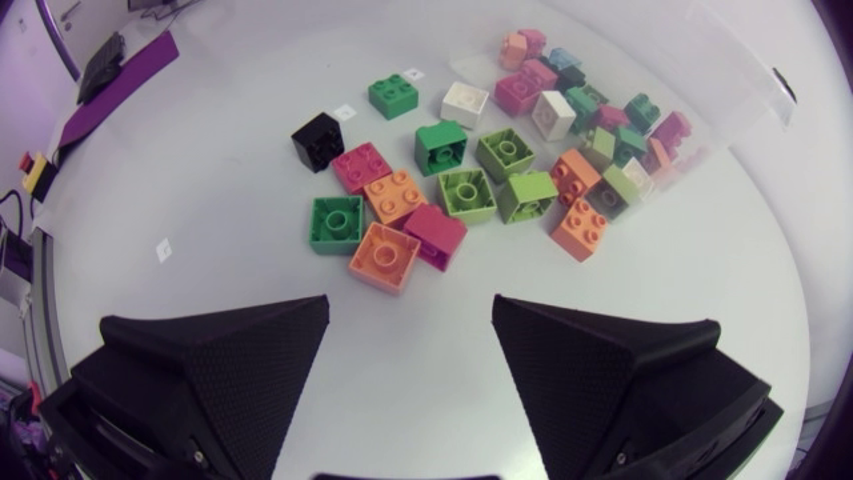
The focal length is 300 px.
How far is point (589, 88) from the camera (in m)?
0.158
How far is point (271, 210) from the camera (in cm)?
20.6
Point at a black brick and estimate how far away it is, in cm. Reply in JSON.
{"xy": [317, 140], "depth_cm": 19.8}
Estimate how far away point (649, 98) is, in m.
0.121
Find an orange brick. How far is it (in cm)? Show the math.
Location: (384, 256)
Edge pixels: (359, 246), (409, 268)
Size in pixels = √((409 − 359)² + (268 − 246)²) = 55 px
Physical size ≈ 3.1 cm
Depth = focal length × physical size / size in pixels = 300 × 3.1 / 55 = 16.9 cm
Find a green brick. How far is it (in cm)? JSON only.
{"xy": [393, 92], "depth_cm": 23.4}
